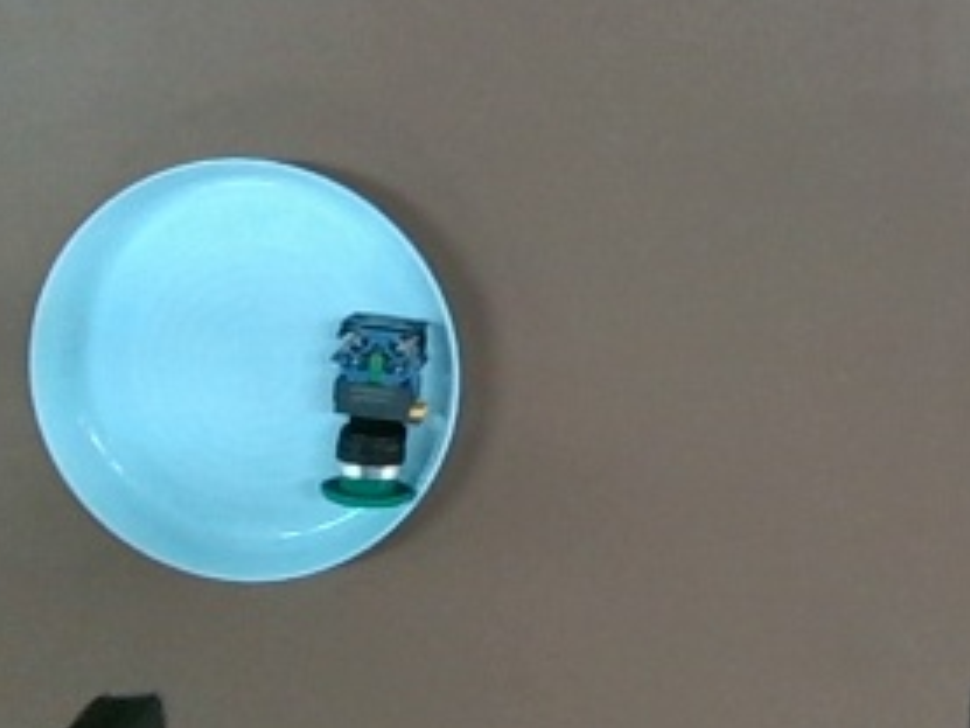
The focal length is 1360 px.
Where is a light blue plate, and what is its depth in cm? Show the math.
Location: (197, 306)
Endpoints: (29, 371), (460, 371)
Size in the image = 460 - 29 = 431 px
Real size: about 18.5 cm
Distance from the camera = focal length * real size / size in the image = 1360 * 18.5 / 431 = 58.4 cm
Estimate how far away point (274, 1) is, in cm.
57.9
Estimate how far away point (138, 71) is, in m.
0.583
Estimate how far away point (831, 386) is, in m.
0.592
